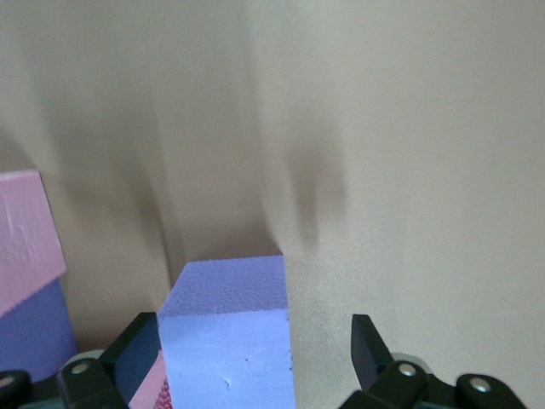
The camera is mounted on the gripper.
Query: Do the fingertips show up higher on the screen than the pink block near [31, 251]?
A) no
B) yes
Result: A) no
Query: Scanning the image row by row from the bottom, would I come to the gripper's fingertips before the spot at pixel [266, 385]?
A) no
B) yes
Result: A) no
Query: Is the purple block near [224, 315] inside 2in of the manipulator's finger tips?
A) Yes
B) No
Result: A) Yes
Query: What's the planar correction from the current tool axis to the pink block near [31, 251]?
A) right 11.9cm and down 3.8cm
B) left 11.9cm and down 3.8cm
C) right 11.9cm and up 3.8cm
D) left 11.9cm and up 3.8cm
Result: D) left 11.9cm and up 3.8cm
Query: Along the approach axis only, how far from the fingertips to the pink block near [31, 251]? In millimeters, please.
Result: 13mm
